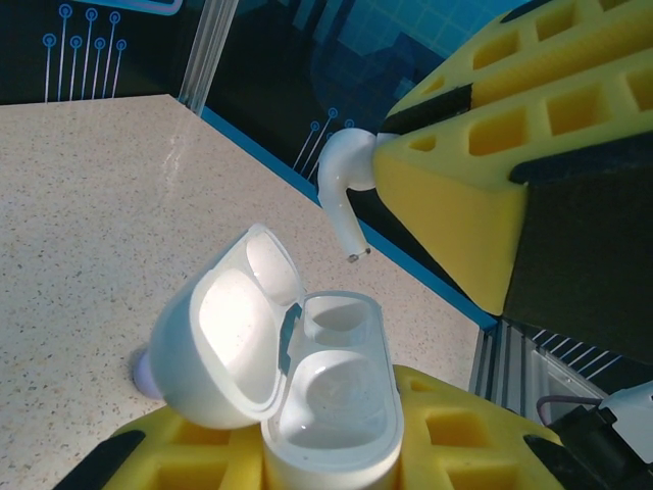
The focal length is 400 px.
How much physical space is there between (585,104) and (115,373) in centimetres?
36.9

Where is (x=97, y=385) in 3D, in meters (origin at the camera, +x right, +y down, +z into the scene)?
(-0.185, 0.114, 0.317)

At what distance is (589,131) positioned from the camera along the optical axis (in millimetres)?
56

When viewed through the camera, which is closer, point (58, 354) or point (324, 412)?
point (324, 412)

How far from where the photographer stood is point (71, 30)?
0.53 meters

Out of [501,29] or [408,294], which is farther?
[408,294]

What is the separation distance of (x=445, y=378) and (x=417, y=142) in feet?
1.64

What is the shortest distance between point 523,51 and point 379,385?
2.78 inches

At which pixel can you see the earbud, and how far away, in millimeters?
(342, 183), 91 millimeters

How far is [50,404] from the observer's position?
29.2 centimetres

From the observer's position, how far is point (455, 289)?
0.72 metres

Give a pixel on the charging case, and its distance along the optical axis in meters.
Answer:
(331, 407), 0.066 meters

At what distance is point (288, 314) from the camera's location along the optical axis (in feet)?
0.28

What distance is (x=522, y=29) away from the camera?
83mm

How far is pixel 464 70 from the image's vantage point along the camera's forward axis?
0.284 ft

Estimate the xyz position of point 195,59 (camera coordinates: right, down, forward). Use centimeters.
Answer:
(-24.6, -34.6, 73.9)

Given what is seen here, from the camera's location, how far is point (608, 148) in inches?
2.03

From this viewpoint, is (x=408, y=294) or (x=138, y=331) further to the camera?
(x=408, y=294)

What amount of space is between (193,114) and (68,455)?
605 mm
